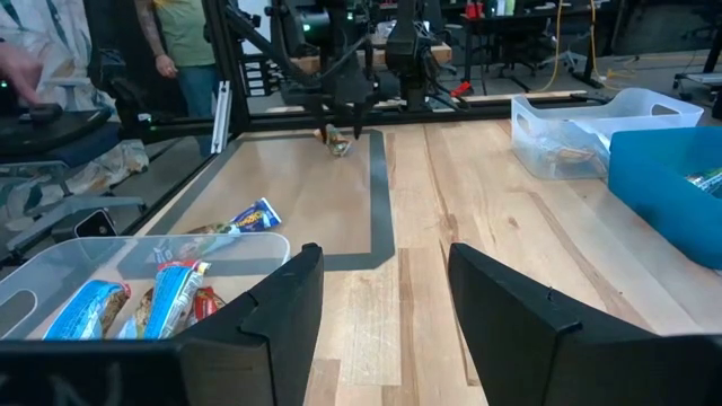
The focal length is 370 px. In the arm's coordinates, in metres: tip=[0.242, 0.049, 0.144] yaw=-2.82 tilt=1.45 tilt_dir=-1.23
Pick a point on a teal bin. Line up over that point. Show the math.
Teal bin: at (643, 186)
Where the gripper would land: below the image
Error right in the image ≈ 0.272 m
Error up in the image ≈ 0.255 m
Image right, in the arm's axes = (cos(yaw), sin(yaw)) = (cos(-2.82), sin(-2.82)) = (-0.949, -0.316)
Image up, in the arm's axes = (-sin(yaw), cos(yaw)) = (0.316, -0.949)
Move = error right × image right + error up × image up = 0.272 × (-0.949, -0.316) + 0.255 × (0.316, -0.949) = (-0.178, -0.328) m
New position = tip + move = (0.242, 0.049) + (-0.178, -0.328) = (0.064, -0.279) m
Distance to move = √((-0.178)² + (-0.328)²) = 0.373 m
Lined up to begin with (within 0.02 m)? 0.373 ≥ 0.02, so no
